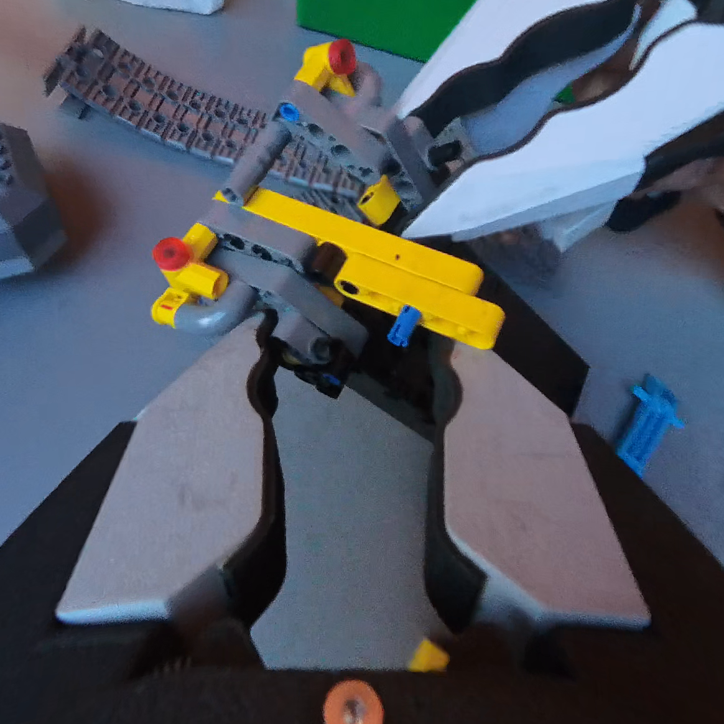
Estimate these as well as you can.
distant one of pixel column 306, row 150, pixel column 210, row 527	pixel column 306, row 150
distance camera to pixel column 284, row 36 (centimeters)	28.8
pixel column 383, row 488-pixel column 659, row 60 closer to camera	pixel column 659, row 60
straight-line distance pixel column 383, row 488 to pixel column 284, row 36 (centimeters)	25.8
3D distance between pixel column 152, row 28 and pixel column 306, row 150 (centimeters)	11.4
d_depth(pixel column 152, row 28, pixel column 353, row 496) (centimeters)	6.3
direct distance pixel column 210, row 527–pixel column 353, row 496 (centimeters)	13.5
